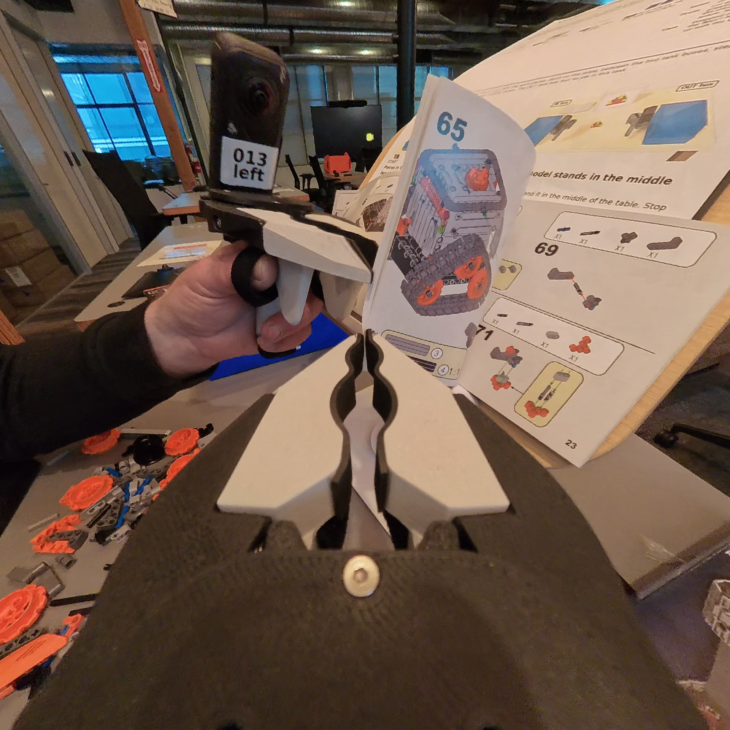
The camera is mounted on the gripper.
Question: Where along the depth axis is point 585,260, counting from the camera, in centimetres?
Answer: Approximately 16.6 centimetres

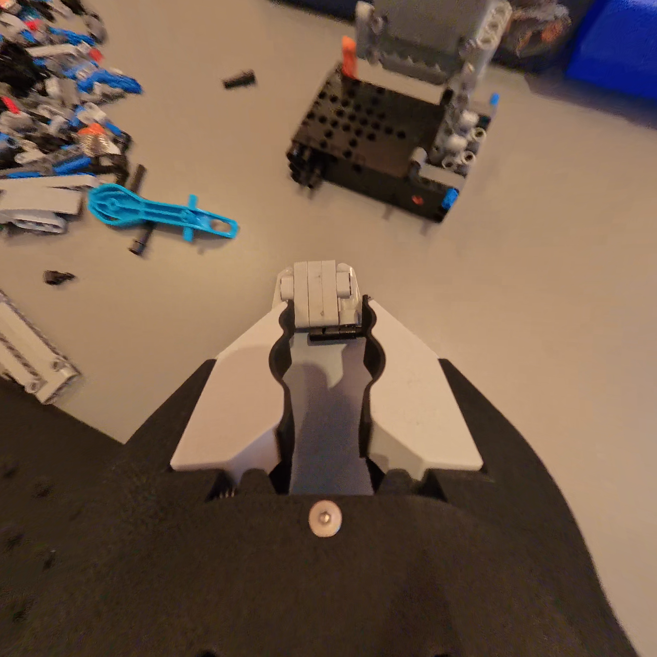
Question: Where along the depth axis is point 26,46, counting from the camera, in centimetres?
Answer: Approximately 21.6 centimetres

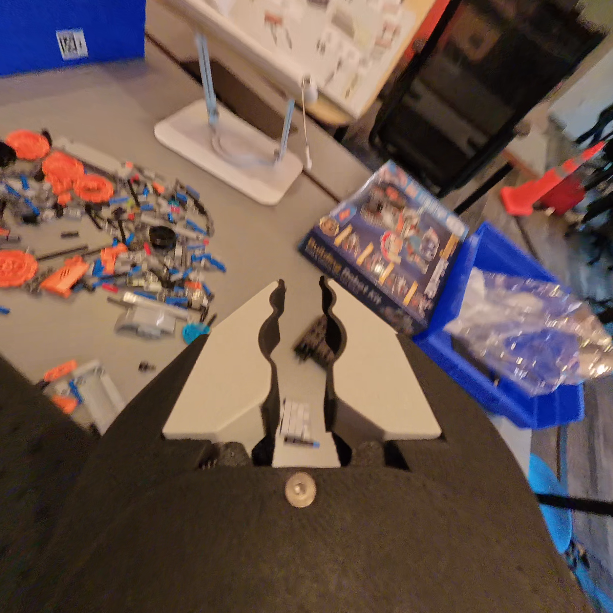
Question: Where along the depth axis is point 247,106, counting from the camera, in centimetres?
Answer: Approximately 55.6 centimetres

